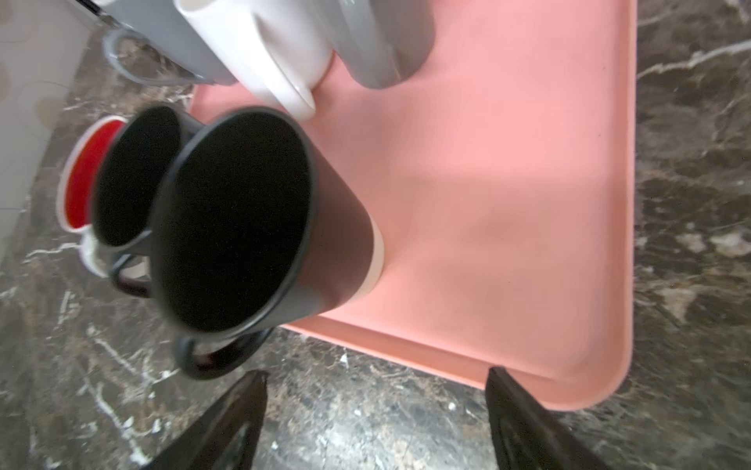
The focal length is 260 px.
(1) If someone who confuses left with right were asked to point at the object on the right here, which would they point at, the black mug at pixel (147,145) or the tall grey ceramic mug at pixel (379,33)?
Options: the black mug | the tall grey ceramic mug
Solution: the black mug
(2) If image x increased to the left instead, would the x of the tall grey ceramic mug at pixel (379,33) minus the x of the black mug at pixel (147,145) be positive or negative?
Options: negative | positive
Solution: negative
